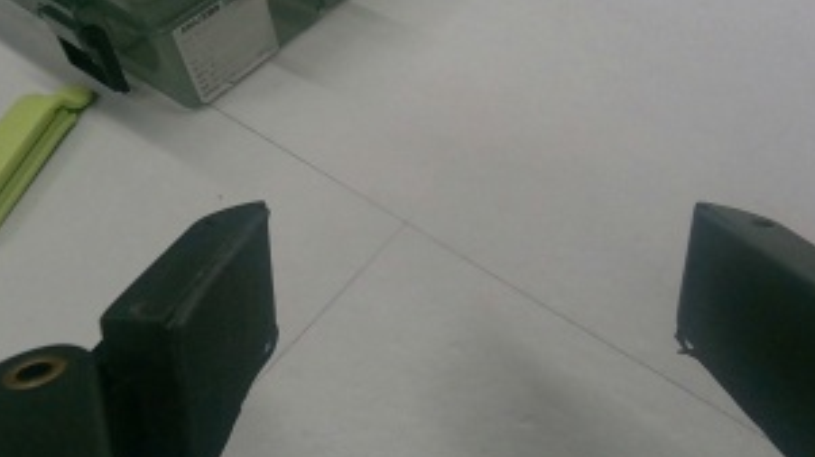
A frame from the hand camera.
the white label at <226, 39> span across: 32 millimetres
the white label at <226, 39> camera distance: 185 millimetres
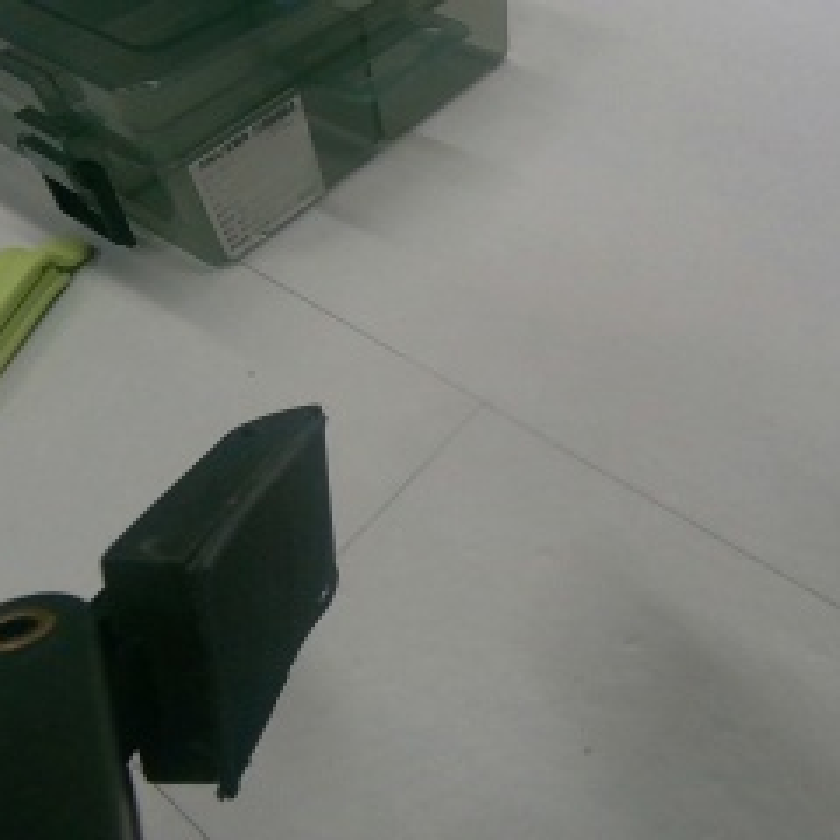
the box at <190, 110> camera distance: 167 millimetres
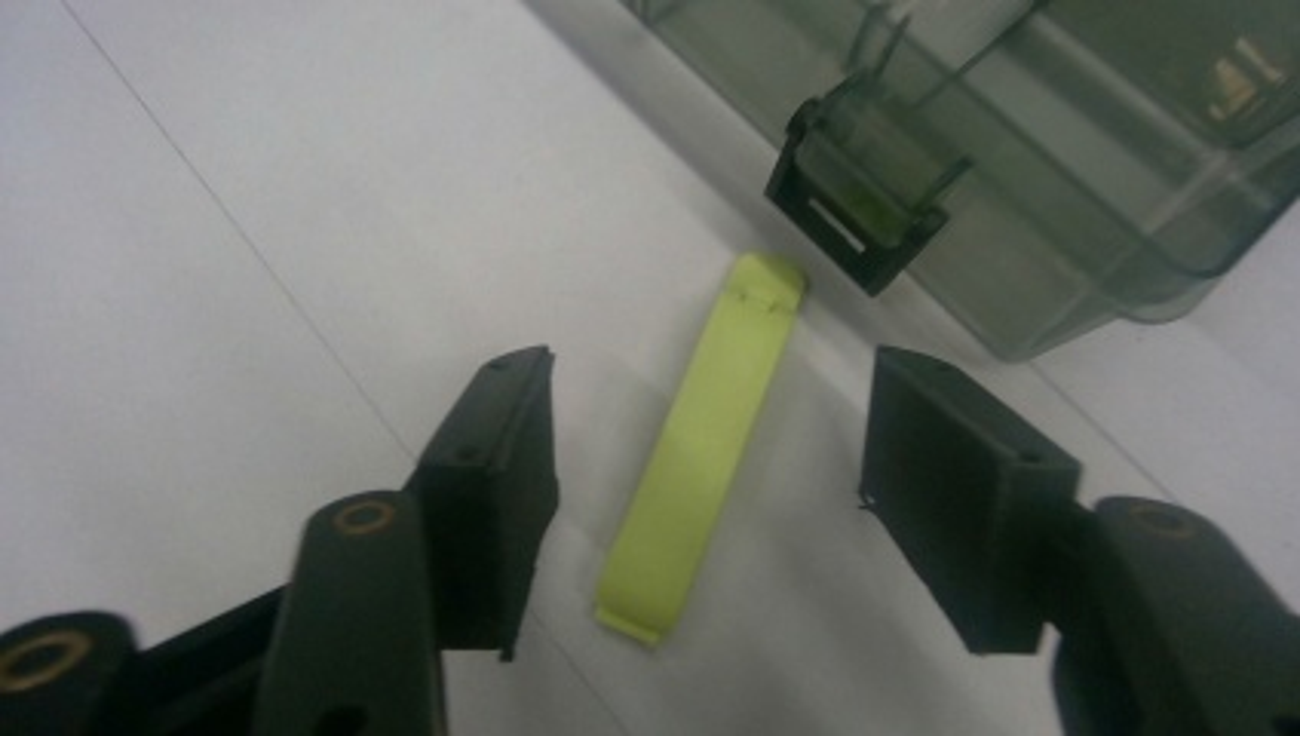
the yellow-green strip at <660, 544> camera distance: 98 millimetres
